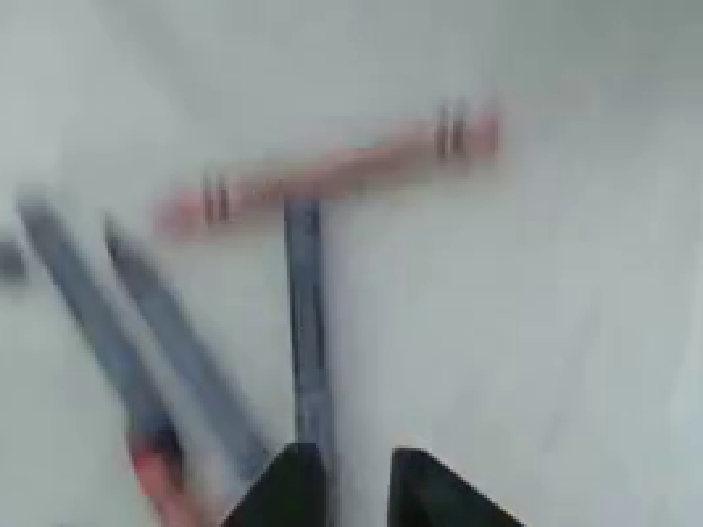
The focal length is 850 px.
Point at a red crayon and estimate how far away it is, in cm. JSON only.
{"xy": [454, 140], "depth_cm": 23.0}
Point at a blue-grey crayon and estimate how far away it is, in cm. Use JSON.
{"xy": [306, 267], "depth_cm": 23.2}
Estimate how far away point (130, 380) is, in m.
0.242
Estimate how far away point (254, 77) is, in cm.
25.8
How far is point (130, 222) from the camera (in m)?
0.255
